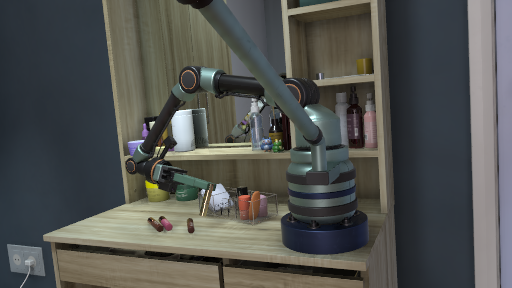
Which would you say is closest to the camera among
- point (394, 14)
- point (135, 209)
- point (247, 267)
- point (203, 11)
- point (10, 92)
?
point (203, 11)

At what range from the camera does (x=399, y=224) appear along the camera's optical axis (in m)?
1.17

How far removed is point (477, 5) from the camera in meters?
1.01

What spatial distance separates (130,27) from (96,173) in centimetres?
57.9

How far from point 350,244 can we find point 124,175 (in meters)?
0.81

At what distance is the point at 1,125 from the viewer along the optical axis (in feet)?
5.85

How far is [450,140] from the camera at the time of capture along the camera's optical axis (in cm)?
108.5

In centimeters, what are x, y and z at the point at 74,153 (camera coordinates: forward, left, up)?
(163.2, 70.3, -3.7)

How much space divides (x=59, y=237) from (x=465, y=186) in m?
1.03

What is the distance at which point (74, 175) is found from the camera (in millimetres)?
1647

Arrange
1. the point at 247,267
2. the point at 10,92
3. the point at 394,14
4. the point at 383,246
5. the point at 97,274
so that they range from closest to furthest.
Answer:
the point at 247,267, the point at 383,246, the point at 97,274, the point at 394,14, the point at 10,92

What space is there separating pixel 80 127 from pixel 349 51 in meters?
1.05

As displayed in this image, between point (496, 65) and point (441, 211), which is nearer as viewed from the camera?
point (496, 65)

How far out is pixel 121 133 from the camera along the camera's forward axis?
130.9cm

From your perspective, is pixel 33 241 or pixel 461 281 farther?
pixel 33 241

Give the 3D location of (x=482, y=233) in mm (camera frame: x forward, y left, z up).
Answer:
(1070, -575, -227)

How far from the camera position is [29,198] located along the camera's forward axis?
1.77 metres

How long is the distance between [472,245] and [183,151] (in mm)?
847

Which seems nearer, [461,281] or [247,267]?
[247,267]

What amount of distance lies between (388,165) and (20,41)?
148.3cm

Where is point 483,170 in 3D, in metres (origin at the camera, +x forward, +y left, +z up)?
(1.050, -0.567, -0.066)

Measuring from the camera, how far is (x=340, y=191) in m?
0.79

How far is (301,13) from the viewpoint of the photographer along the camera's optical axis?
103.0cm
